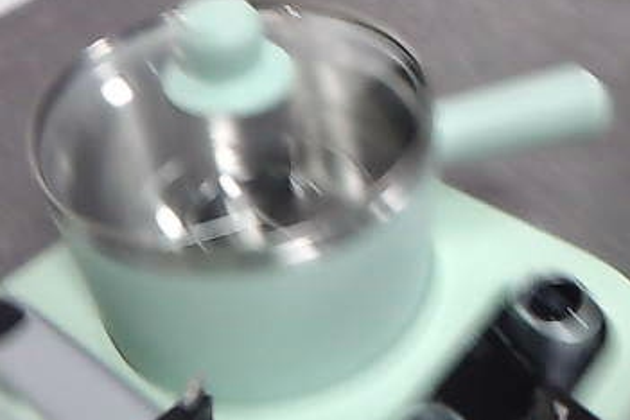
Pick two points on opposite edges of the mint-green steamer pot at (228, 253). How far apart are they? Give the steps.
Real size ≈ 16.4 cm
Opposite edges: (156, 21), (428, 284)
Size in the image = √((428 − 156)² + (284 − 21)²) = 378 px
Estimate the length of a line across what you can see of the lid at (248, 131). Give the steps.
Real size ≈ 15.4 cm
Opposite edges: (36, 115), (428, 146)
Size in the image = √((428 − 36)² + (146 − 115)²) = 393 px
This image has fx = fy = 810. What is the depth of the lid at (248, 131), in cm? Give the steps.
Depth = focal length × real size ÷ size in the image = 810 × 15.4 ÷ 393 = 31.7 cm
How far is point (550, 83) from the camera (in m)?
0.369
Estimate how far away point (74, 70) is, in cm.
33.6
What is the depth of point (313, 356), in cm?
31.2
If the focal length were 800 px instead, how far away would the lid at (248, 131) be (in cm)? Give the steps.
Depth = focal length × real size ÷ size in the image = 800 × 15.4 ÷ 393 = 31.3 cm
